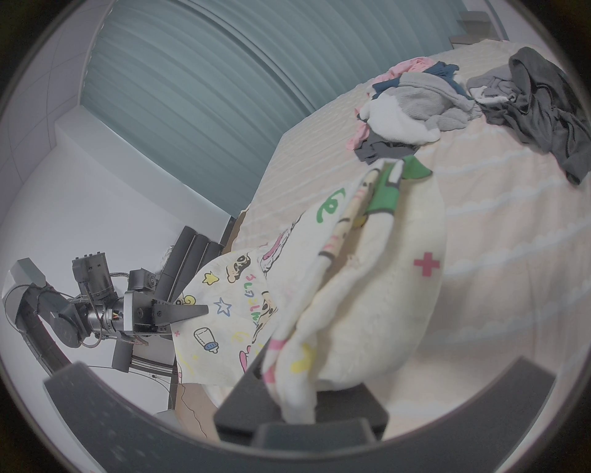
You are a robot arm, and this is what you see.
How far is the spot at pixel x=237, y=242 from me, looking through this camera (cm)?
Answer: around 59.3cm
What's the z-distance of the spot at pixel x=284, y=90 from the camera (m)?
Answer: around 0.930m
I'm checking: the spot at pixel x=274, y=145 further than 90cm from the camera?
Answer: yes
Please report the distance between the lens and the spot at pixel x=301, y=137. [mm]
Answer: around 760mm
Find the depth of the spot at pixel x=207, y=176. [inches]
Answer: around 64.7in
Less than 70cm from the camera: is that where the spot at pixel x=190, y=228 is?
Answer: no
